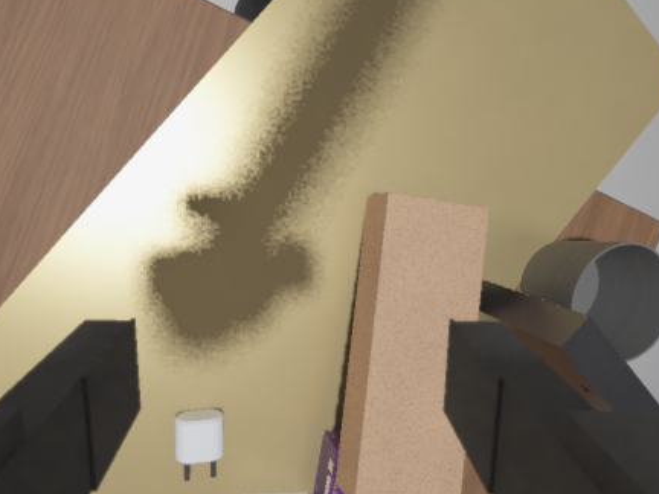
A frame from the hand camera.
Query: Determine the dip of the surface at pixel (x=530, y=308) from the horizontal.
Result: ~90°
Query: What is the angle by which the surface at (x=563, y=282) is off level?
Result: ~83°
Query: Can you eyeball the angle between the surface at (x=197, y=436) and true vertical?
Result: ~90°
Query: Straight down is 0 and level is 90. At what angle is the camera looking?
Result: ~20°
